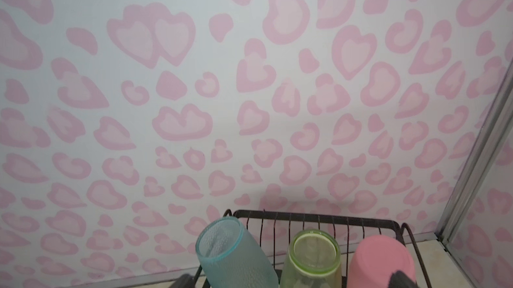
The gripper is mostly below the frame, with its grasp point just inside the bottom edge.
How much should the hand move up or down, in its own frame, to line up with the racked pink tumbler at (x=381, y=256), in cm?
10.5 centimeters down
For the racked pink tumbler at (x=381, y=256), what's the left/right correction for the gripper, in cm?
9.9 centimeters to the right
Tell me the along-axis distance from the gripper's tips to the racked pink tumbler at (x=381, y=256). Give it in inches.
Approx. 4.2 inches
